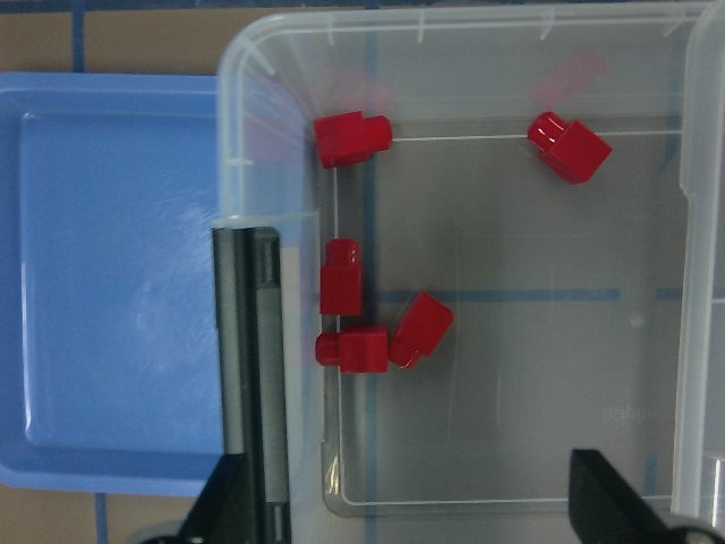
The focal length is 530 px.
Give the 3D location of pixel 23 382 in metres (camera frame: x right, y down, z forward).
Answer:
(-0.224, 0.071, 0.343)

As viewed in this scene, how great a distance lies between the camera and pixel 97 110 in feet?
1.046

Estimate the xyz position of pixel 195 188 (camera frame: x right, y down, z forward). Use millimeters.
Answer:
(-108, -54, 334)

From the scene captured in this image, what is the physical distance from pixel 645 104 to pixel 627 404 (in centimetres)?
18.4

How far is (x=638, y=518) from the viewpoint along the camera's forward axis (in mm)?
111

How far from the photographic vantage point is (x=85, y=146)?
1.093ft

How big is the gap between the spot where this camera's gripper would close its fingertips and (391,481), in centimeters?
19.2

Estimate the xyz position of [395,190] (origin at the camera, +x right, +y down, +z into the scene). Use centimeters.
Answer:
(1.9, -5.2, 32.8)

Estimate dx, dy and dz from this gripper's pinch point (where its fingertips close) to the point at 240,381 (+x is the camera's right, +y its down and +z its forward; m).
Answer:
(-0.060, -0.017, 0.040)

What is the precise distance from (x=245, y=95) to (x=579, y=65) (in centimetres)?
15.9

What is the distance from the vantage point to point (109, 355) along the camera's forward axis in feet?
1.118

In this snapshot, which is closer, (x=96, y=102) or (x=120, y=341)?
(x=96, y=102)

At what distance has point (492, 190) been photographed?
32.8 centimetres

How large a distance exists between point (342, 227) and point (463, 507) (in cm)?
19.6

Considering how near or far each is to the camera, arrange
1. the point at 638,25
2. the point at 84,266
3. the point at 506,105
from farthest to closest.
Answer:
the point at 84,266 > the point at 506,105 > the point at 638,25

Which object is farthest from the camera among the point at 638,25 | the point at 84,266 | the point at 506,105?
the point at 84,266

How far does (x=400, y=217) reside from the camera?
32.9 centimetres

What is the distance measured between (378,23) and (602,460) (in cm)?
17.6

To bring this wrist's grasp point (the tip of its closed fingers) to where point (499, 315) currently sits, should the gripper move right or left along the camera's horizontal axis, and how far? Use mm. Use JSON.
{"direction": "right", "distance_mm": 72}

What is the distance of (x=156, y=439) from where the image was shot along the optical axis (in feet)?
1.123

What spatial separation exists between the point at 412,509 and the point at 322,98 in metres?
0.259

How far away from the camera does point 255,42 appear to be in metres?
0.207

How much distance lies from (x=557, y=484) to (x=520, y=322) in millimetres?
108

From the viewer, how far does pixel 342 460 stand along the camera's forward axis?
33.6 cm

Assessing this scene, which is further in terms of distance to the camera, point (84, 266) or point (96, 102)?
point (84, 266)

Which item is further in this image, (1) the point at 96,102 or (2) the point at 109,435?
(2) the point at 109,435

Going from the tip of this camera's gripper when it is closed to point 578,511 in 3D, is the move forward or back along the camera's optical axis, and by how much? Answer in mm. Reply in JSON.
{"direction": "back", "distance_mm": 20}
